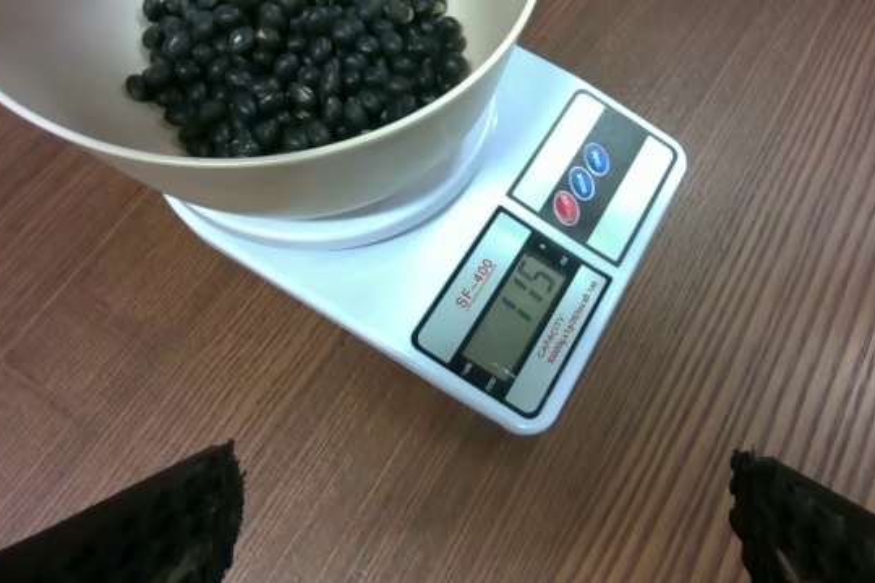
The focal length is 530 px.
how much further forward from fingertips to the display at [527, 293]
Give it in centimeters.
around 11.8 cm
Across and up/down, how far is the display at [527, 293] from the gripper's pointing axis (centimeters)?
1.2 cm right; 2.1 cm down
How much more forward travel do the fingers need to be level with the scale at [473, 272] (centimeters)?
around 12.0 cm
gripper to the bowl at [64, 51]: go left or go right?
left
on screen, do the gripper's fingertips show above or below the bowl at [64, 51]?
below
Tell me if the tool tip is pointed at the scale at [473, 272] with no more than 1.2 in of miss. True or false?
true
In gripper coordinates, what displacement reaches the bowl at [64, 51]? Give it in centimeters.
14.2 cm left; 6.8 cm up; 11.7 cm forward
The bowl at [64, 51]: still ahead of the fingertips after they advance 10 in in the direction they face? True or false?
false
